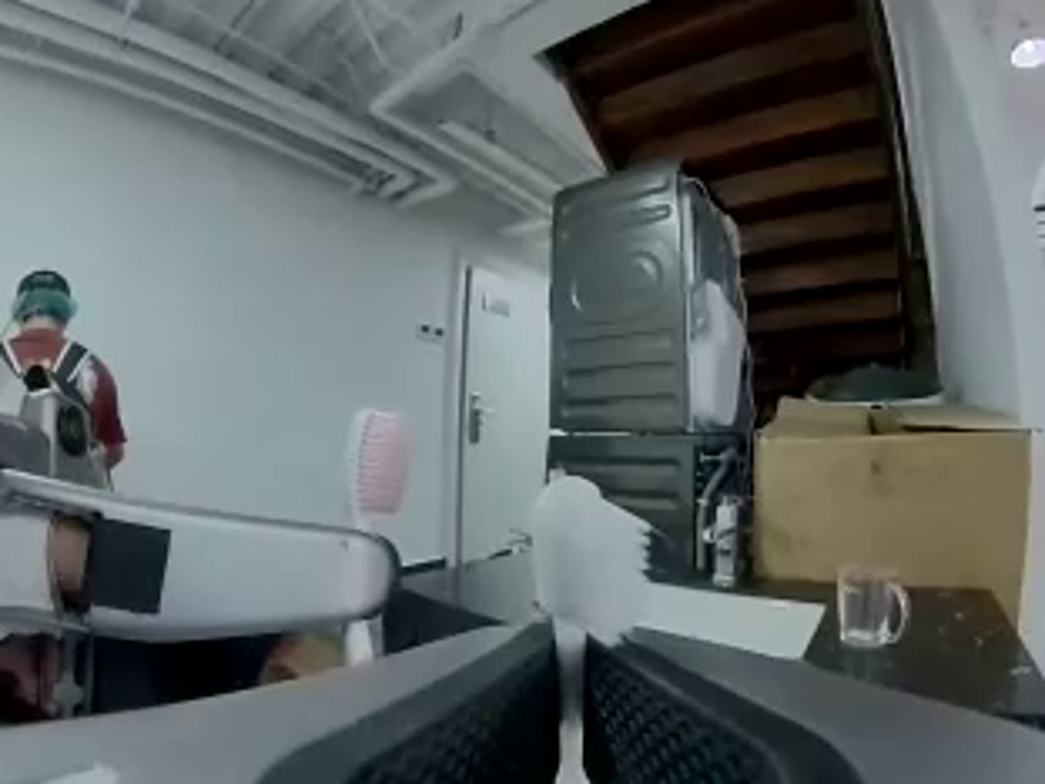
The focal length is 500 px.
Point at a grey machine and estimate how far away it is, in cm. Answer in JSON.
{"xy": [654, 403], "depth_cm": 144.2}
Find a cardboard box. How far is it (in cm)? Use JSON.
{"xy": [922, 494], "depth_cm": 81.7}
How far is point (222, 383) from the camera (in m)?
2.167
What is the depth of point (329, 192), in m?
2.658
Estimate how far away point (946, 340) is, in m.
2.078
